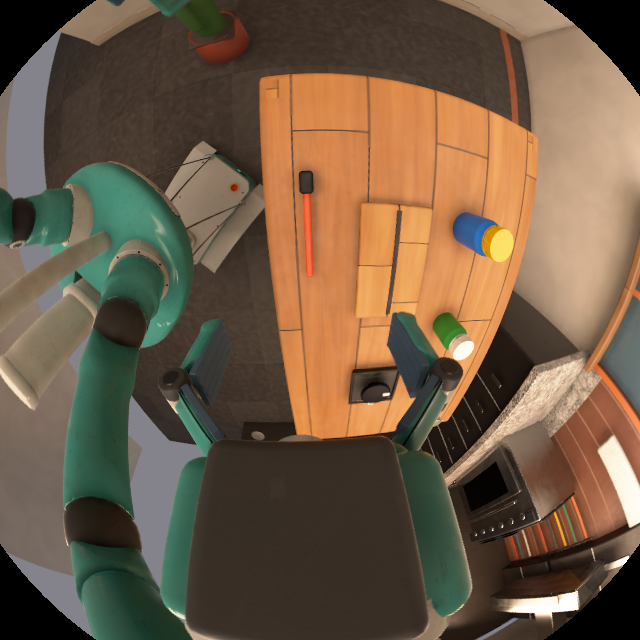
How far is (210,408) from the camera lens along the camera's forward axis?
6.981ft

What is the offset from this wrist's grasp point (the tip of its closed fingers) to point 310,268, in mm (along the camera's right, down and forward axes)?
(-10, -95, 260)

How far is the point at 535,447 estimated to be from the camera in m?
0.850

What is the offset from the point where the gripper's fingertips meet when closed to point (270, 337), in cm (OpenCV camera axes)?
(-34.6, 11.8, 151.5)

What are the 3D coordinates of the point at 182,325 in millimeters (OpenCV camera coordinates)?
(-1027, 41, 1553)

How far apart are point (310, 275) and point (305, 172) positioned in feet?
0.572

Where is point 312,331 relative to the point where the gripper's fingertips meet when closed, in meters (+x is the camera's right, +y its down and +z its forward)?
(-0.009, 0.017, 0.349)

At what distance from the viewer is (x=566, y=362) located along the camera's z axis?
0.670m

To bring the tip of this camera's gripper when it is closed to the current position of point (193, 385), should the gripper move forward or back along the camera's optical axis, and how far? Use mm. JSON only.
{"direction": "back", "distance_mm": 36}

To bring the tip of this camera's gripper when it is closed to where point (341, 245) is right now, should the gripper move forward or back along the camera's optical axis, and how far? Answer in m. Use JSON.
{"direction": "forward", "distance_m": 0.252}

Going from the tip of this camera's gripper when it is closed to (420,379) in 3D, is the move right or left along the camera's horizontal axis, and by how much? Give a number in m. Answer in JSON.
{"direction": "right", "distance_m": 0.053}

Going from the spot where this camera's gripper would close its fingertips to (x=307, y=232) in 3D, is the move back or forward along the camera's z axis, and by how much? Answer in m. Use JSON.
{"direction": "forward", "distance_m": 0.225}

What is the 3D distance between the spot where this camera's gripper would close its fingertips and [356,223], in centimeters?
29.3

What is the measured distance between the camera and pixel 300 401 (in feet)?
2.020

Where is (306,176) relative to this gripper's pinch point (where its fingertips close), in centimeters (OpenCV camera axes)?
(-1.3, -21.7, 16.4)

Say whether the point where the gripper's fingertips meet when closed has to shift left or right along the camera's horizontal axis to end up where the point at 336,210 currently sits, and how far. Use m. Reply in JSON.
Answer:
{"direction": "right", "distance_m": 0.033}

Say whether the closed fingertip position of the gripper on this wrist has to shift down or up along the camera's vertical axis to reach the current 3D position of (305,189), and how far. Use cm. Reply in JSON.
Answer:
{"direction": "up", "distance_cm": 20.0}

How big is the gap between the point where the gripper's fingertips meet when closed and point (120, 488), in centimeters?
27.0
